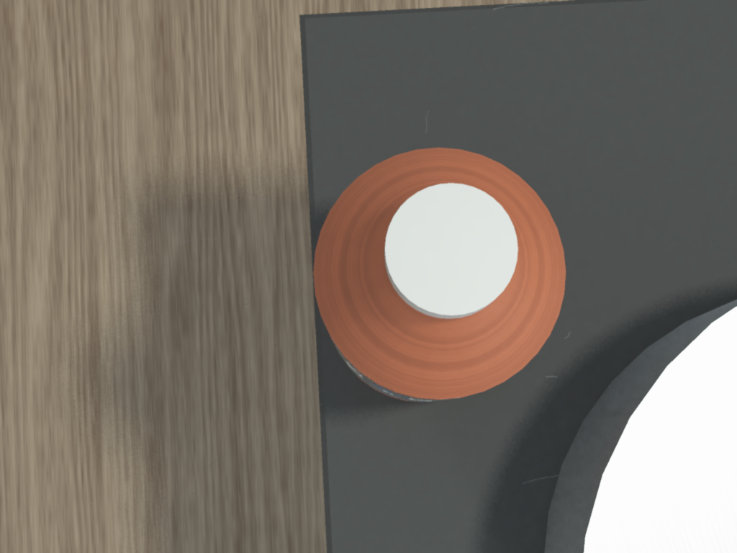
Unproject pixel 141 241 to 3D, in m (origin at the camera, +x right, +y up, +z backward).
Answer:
(-0.191, 0.029, -1.320)

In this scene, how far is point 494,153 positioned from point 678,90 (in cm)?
6.9

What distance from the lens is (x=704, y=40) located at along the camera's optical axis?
559 mm

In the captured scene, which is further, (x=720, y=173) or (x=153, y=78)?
(x=153, y=78)

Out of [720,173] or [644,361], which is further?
[720,173]

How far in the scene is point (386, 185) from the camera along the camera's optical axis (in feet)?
1.313

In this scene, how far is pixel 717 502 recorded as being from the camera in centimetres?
54.0

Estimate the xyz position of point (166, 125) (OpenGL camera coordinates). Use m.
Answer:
(-0.171, 0.128, -1.328)

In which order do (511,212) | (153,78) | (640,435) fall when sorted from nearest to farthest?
(511,212), (640,435), (153,78)

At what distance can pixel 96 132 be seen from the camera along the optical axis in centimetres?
132.8

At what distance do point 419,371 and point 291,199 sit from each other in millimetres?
931

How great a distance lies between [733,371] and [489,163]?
173mm

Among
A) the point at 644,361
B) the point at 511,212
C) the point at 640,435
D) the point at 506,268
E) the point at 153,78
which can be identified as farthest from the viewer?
the point at 153,78

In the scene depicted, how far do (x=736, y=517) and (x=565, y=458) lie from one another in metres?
0.062

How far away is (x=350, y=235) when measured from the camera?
1.304 ft

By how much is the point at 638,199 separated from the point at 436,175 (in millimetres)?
176

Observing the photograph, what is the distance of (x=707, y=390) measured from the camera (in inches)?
21.37

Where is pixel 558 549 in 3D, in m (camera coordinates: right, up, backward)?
(0.060, -0.087, -0.498)

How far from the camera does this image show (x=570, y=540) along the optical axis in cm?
46.6

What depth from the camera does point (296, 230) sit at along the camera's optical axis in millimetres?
1320

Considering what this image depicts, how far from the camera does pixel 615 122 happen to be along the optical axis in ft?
1.824

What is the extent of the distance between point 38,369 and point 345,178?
2.658ft

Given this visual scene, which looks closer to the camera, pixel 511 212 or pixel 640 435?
pixel 511 212
